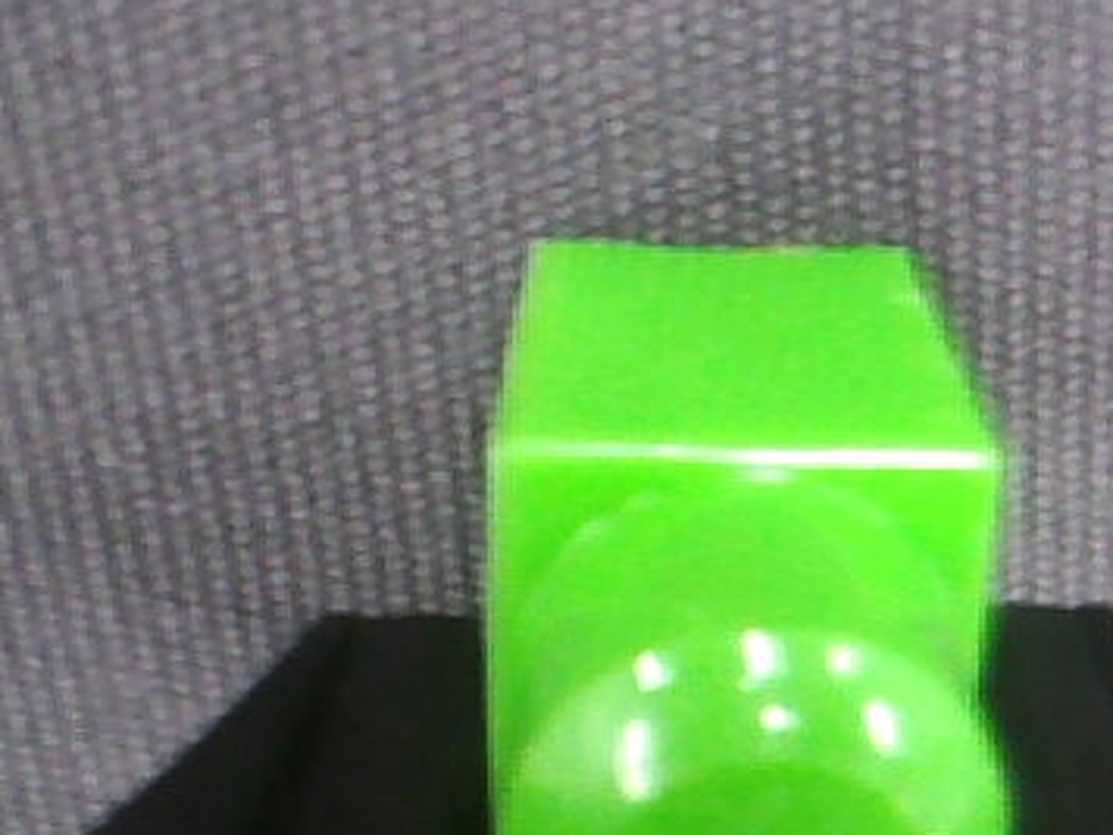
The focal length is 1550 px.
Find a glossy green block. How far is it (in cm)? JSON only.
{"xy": [748, 467], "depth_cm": 8.4}
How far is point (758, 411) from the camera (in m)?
0.088
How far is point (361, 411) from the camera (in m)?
0.129
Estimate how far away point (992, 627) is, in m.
0.097
